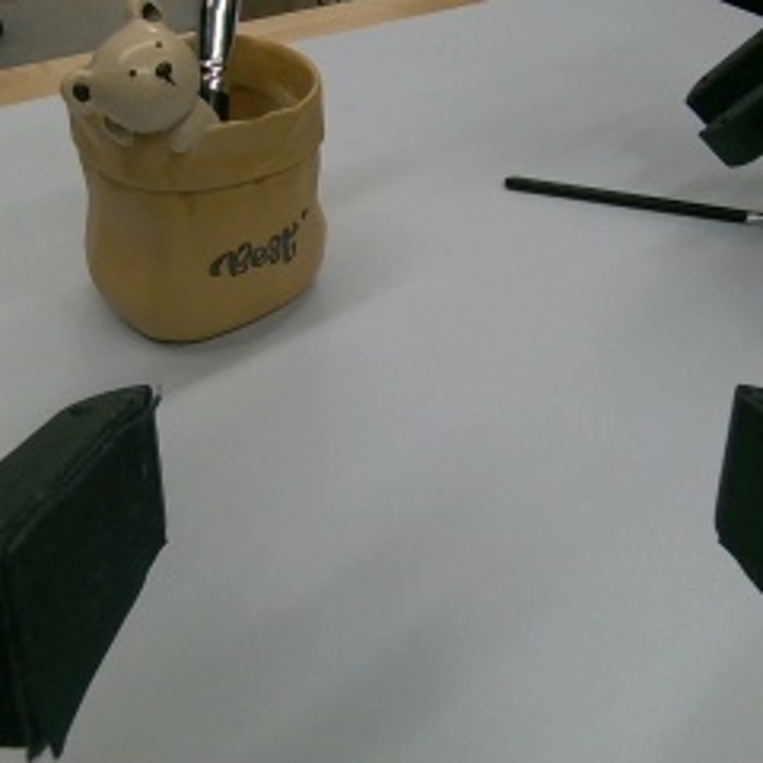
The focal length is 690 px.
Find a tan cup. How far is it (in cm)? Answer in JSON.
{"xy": [208, 224], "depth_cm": 21.0}
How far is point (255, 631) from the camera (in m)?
0.174
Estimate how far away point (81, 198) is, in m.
0.300
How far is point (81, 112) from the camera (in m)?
0.176
